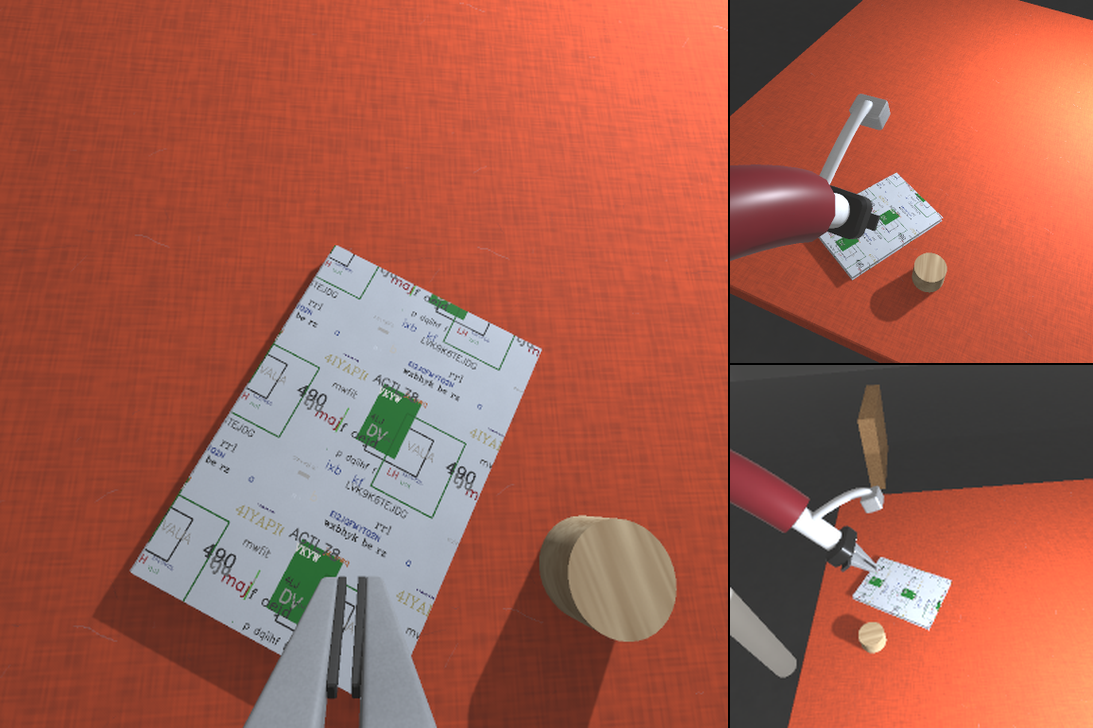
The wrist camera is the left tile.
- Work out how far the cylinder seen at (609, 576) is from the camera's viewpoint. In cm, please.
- About 18.5 centimeters
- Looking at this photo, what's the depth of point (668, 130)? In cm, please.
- About 28.8 centimeters
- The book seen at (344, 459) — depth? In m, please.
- About 0.216 meters
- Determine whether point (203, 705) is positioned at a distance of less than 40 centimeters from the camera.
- Yes
